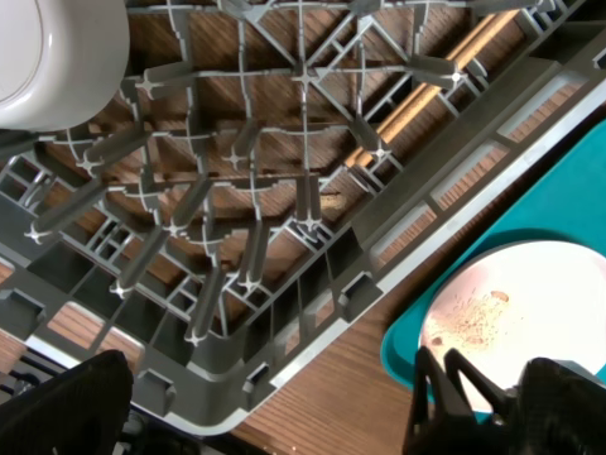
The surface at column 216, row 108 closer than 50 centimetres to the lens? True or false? True.
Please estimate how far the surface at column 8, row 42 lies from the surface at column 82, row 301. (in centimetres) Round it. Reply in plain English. approx 17 centimetres
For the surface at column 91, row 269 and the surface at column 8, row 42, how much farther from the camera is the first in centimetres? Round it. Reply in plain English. The gap is 13 centimetres.
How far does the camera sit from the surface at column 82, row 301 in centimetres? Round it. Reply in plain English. 29 centimetres, roughly.
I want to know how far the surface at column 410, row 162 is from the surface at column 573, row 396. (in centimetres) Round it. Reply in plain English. About 23 centimetres, straight-line.
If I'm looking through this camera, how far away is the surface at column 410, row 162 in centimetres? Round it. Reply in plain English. About 29 centimetres.
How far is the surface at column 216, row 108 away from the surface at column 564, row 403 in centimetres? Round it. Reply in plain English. Close to 26 centimetres.
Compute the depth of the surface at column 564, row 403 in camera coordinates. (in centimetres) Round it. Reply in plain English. Roughly 8 centimetres.
